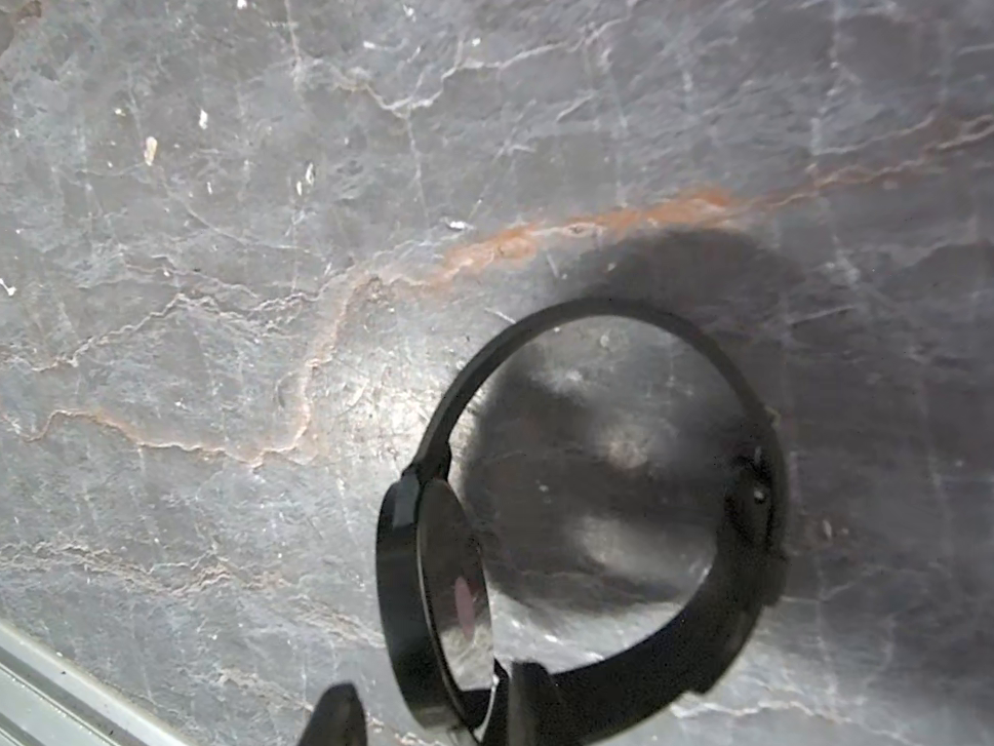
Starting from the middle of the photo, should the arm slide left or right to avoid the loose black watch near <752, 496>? left
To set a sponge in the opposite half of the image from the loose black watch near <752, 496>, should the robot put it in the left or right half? left
